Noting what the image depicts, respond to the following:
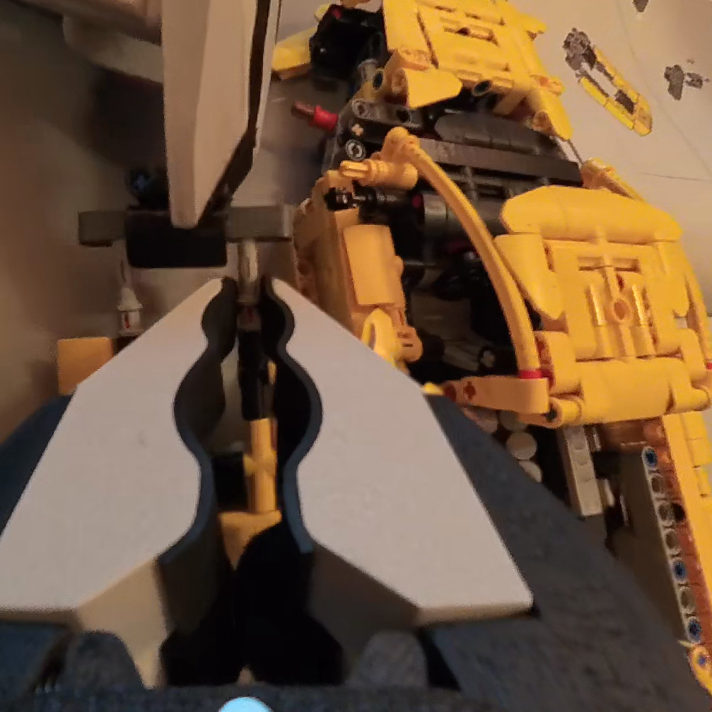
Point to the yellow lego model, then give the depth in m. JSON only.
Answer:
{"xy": [532, 289], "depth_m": 0.148}

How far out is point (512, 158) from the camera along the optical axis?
19.3 centimetres

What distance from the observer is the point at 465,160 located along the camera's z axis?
0.182 meters

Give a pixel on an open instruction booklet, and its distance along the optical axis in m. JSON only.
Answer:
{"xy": [678, 32], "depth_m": 0.347}

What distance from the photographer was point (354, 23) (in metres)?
0.200

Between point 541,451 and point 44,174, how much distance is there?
0.552ft

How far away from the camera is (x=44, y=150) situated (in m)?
0.156

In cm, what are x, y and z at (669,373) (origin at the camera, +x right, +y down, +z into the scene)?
(7.9, 0.4, 16.6)

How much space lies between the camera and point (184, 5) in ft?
0.349

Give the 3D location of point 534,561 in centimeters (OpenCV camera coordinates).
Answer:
(2.0, 2.5, 7.4)

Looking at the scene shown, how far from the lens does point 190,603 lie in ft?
0.234

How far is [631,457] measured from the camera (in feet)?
0.633

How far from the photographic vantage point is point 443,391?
164 mm

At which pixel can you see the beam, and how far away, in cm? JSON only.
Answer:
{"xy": [259, 227], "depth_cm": 13.9}
